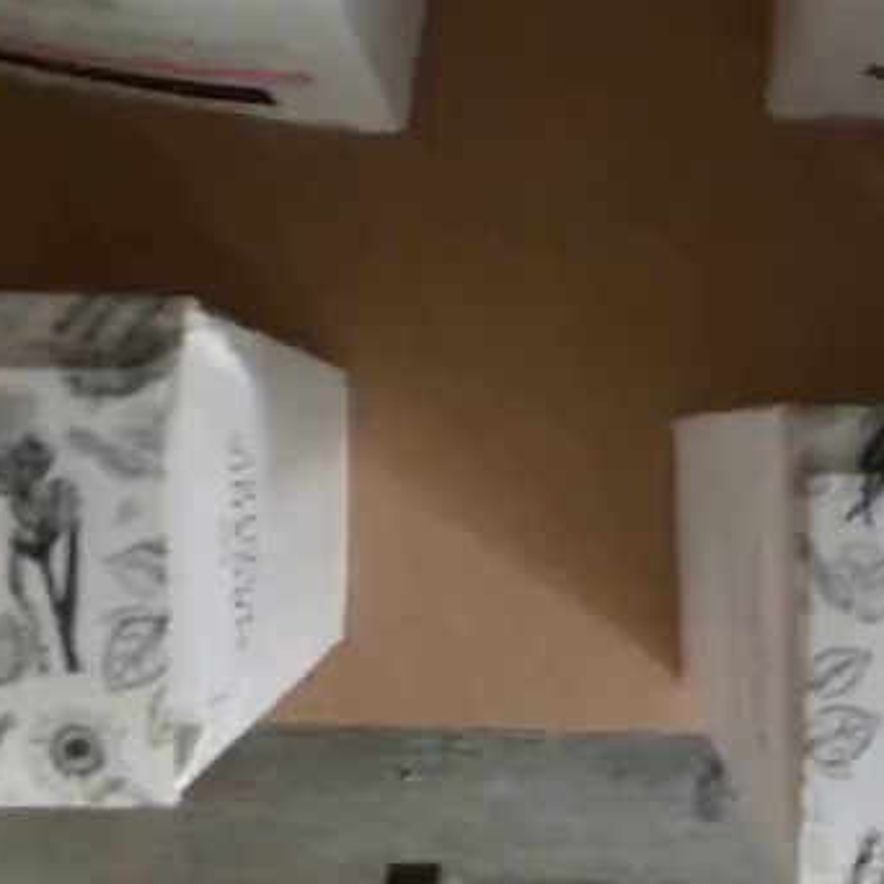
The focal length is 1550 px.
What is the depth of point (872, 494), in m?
0.197
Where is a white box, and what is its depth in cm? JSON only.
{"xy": [32, 533], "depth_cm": 19.4}
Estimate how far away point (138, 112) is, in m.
0.386
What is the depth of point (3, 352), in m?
0.197
